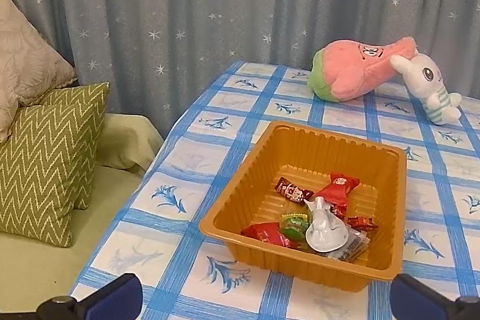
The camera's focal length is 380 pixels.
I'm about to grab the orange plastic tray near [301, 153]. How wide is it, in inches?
8.4 in.
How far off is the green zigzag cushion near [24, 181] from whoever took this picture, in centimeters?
83.5 cm.
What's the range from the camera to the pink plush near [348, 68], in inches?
29.4 in.
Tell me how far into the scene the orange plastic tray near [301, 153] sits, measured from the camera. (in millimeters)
592 mm.
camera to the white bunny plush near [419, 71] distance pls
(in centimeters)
71.1 cm.
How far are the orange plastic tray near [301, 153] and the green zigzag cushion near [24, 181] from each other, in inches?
28.4 in.
